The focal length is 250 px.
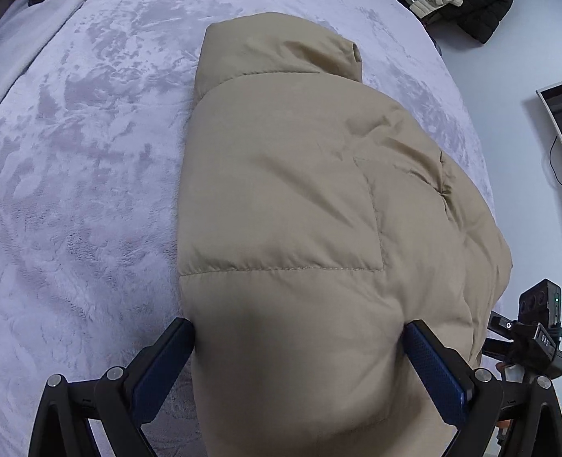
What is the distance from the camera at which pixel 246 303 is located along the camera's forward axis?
93mm

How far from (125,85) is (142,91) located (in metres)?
0.021

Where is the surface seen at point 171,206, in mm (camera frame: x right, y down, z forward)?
(-81, -17, 174)

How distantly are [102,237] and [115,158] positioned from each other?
63 millimetres

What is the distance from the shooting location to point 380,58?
1.217ft

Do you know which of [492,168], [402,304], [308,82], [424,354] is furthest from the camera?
[492,168]

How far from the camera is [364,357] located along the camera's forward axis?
9.1 centimetres

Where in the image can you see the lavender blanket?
(71,213)

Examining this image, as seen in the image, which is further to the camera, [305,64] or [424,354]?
[305,64]

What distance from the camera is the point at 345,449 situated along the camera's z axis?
8.2cm

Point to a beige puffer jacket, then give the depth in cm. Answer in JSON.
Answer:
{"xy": [295, 197], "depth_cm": 10.2}

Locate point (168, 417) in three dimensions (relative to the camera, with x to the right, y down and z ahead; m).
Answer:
(-0.084, 0.132, 0.130)

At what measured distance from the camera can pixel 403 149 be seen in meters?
0.136

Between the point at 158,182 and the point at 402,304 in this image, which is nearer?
the point at 402,304

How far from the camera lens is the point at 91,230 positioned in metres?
0.144

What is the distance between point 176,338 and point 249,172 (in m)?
0.076

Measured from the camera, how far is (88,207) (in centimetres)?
14.6

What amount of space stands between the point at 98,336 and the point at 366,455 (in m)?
0.181

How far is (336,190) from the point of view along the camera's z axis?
10.6 cm
